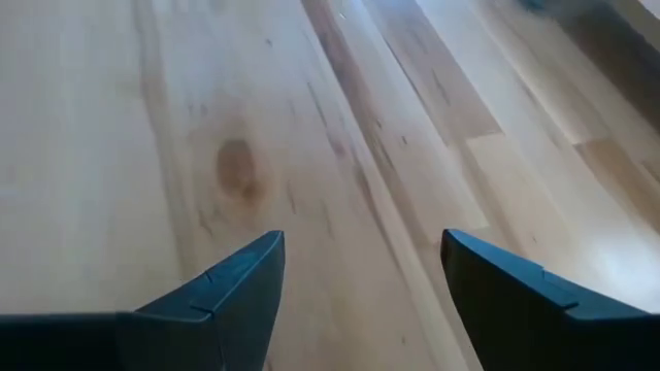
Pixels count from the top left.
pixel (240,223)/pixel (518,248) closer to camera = Pixel (240,223).
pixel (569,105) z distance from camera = 22.6 centimeters.
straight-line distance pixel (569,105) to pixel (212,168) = 23.1 centimeters.
